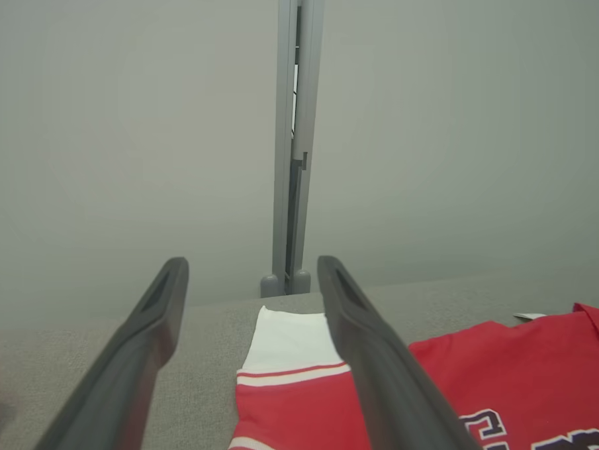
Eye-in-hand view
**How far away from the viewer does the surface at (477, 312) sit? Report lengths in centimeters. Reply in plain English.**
In this image, the depth of the surface at (477, 312) is roughly 41.8 cm.

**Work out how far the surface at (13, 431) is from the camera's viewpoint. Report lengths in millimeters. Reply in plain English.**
The camera sees the surface at (13, 431) at a depth of 214 mm.

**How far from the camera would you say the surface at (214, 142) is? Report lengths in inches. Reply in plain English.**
The depth of the surface at (214, 142) is 22.9 in.

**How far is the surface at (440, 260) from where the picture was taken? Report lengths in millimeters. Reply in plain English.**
The surface at (440, 260) lies at roughly 829 mm from the camera.

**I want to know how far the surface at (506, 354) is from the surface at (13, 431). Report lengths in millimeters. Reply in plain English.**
From the surface at (506, 354) to the surface at (13, 431) it is 444 mm.

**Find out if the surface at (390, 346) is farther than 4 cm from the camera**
Yes

